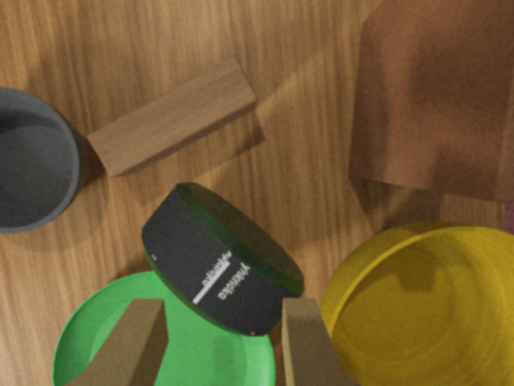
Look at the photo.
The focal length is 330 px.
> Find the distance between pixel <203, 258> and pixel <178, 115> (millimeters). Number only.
77
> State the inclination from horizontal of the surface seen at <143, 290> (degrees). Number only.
20
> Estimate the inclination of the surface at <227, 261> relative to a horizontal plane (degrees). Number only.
5
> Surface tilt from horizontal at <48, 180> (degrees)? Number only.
0
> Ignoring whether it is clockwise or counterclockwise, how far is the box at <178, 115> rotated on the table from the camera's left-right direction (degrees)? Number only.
28
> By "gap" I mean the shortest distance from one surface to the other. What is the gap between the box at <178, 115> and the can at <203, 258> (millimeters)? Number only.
19
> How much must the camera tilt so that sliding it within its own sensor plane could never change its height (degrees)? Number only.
7
